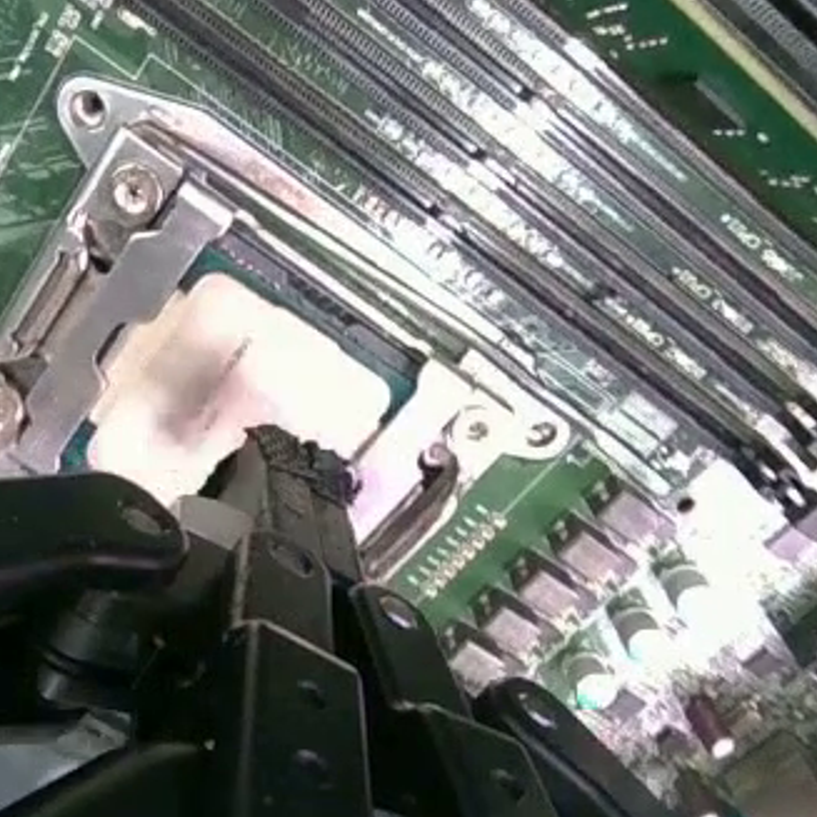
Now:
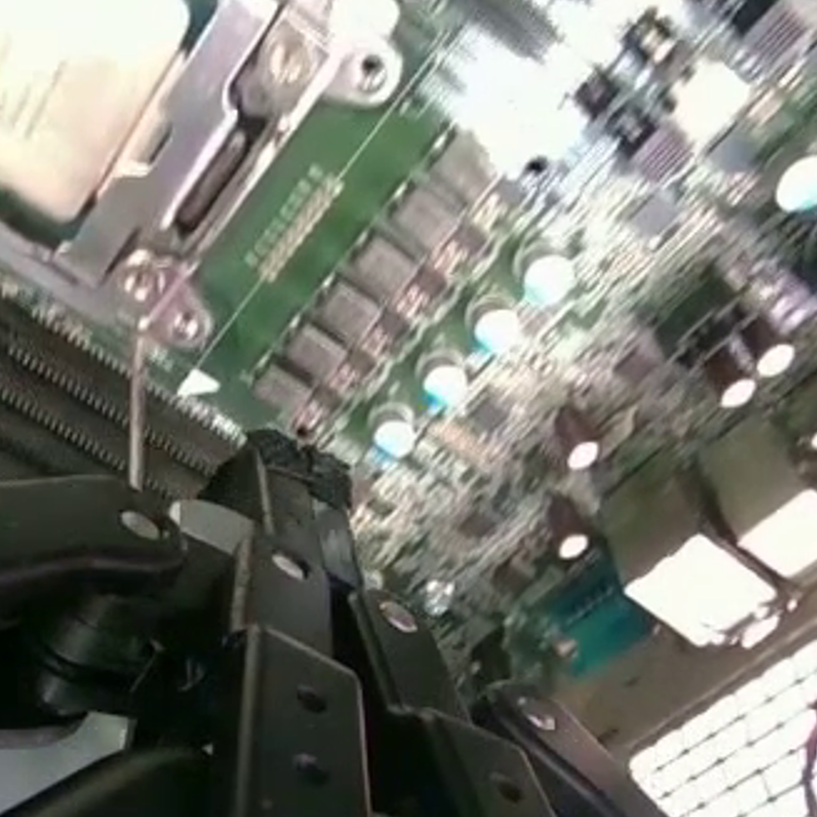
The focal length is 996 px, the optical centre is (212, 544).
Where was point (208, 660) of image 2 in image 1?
on the gripper
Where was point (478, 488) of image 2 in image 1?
hidden
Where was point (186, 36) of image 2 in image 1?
[386, 411]
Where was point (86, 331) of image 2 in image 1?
hidden
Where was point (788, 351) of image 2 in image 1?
out of view
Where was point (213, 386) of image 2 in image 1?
hidden
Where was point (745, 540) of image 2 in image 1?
out of view
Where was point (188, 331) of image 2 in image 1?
hidden
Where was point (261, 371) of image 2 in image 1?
hidden
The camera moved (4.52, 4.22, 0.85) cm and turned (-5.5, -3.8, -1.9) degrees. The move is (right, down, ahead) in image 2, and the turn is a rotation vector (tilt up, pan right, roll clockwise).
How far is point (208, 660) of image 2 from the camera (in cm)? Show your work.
In image 1: it moves with the camera, so can't triangulate
Depth by eye ≈ 10.3 cm
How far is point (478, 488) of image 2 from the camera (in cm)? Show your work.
In image 1: hidden, so can't triangulate
Depth by eye ≈ 20.6 cm
